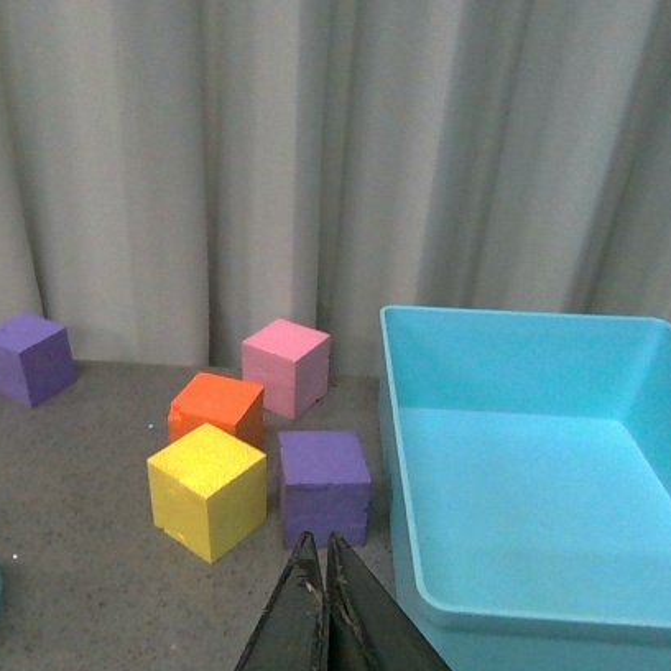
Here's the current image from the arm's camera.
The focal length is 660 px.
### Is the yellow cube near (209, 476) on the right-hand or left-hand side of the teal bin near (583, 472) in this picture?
Left.

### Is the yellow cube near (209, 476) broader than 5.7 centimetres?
Yes.

